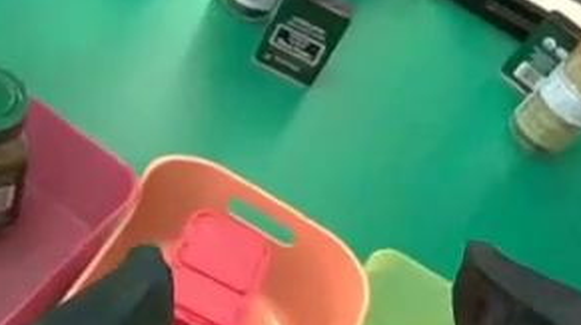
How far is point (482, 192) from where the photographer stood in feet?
1.95

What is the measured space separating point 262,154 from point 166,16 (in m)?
0.16

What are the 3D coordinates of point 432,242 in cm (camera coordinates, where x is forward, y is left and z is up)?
(52.7, -11.3, -6.4)

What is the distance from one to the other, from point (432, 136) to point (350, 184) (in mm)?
125

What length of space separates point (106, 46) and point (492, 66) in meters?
0.43

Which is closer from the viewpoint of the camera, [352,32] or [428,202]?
[428,202]

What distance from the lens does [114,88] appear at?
1.606 feet

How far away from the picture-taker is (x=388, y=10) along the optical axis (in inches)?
28.13

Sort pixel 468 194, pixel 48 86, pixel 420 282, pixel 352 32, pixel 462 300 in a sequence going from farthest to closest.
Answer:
pixel 352 32 > pixel 468 194 > pixel 48 86 > pixel 420 282 > pixel 462 300

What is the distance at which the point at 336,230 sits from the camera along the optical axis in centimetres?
49.4

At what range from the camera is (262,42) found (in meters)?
0.56

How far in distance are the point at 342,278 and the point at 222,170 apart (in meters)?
0.09

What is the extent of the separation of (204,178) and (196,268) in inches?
2.78

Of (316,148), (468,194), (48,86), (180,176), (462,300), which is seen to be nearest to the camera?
(462,300)

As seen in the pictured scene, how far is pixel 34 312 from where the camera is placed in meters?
0.31

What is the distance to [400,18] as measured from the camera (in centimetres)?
71.7

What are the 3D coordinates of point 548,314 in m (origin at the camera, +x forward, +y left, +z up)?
(0.079, -0.031, -0.018)

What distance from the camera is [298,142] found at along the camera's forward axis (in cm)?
53.4

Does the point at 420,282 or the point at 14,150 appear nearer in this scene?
the point at 14,150

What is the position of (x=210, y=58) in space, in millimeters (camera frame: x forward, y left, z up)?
(552, 69, 89)

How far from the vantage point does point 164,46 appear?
539mm

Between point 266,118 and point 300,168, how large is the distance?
0.05 metres
